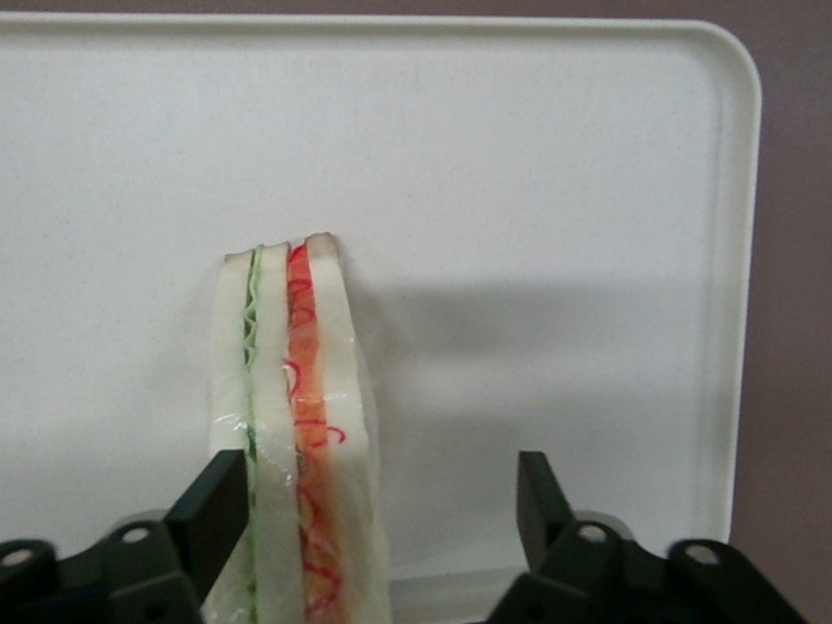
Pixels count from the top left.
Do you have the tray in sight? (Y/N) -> Y
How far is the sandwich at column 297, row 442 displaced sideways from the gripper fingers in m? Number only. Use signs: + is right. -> -0.024
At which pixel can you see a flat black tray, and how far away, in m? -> no flat black tray in this image
